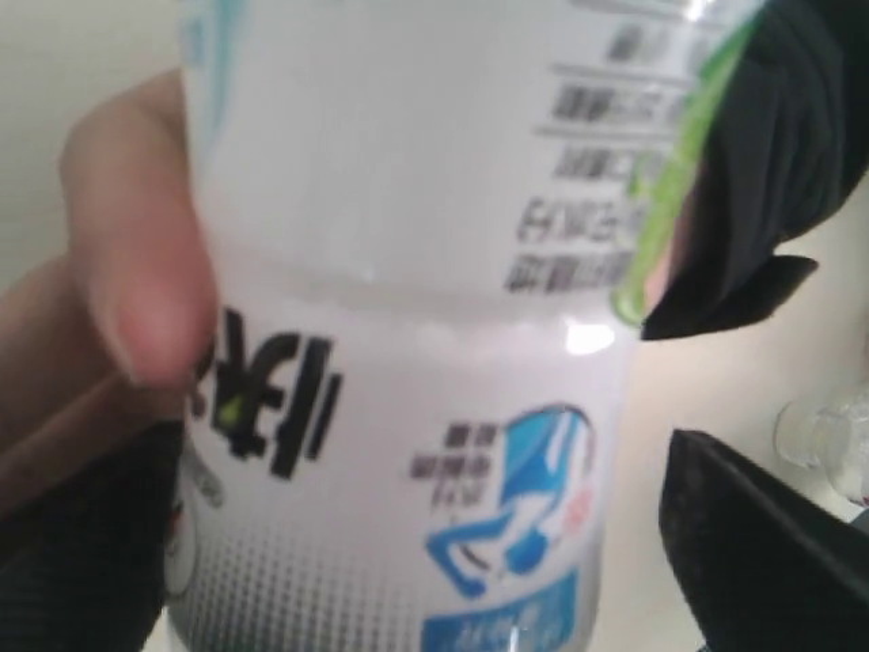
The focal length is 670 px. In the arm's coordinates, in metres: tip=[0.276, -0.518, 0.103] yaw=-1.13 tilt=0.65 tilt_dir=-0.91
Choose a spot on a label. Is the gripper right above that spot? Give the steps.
Label: pixel (406, 341)
Going straight down, the gripper lands at: (218, 329)
Offset right in the picture ≈ -0.028 m (as if seen from straight overhead; perspective puts the point's pixel right of the landing spot)
Offset up in the picture ≈ 0.037 m
Picture right, in the arm's axes = (cos(yaw), sin(yaw)) = (cos(-1.13), sin(-1.13)) = (0.427, -0.904)
Picture up, in the arm's axes = (-sin(yaw), cos(yaw)) = (0.904, 0.427)
Move = offset right × picture right + offset up × picture up = -0.028 × (0.427, -0.904) + 0.037 × (0.904, 0.427) = (0.021, 0.041) m
Target = tip + move = (0.276, -0.518) + (0.021, 0.041) = (0.297, -0.477) m
Distance to move = √(0.021² + 0.041²) = 0.046 m
Lined up (within 0.02 m)? 0.046 ≥ 0.02, so no
